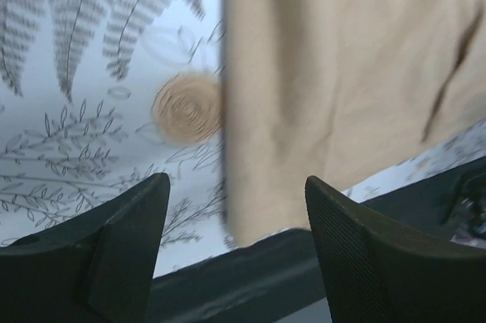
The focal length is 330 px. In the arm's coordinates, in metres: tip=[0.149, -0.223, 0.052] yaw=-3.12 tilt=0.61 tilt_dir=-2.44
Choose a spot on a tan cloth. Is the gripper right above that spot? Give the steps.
Tan cloth: pixel (368, 48)
Going straight down, the gripper lands at: (203, 147)
Gap right in the picture ≈ 0.108 m
Gap up in the picture ≈ 0.043 m
Picture right, in the arm's axes = (cos(yaw), sin(yaw)) = (cos(-3.12), sin(-3.12)) = (-1.000, -0.022)
Picture up, in the arm's axes = (-sin(yaw), cos(yaw)) = (0.022, -1.000)
Move = gap right × picture right + gap up × picture up = 0.108 × (-1.000, -0.022) + 0.043 × (0.022, -1.000) = (-0.107, -0.045) m
New position = tip + move = (0.149, -0.223) + (-0.107, -0.045) = (0.042, -0.268) m
Length of the move = √((-0.107)² + (-0.045)²) = 0.116 m
Lined up (within 0.02 m)? 0.116 ≥ 0.02, so no
